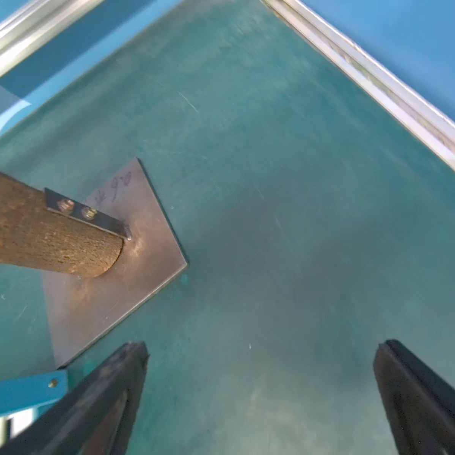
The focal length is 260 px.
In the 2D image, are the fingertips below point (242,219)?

yes

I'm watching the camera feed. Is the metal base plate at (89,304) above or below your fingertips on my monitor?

above

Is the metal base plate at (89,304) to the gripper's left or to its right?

left

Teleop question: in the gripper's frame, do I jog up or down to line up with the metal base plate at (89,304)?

down

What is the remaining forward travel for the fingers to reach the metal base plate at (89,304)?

about 4.9 inches

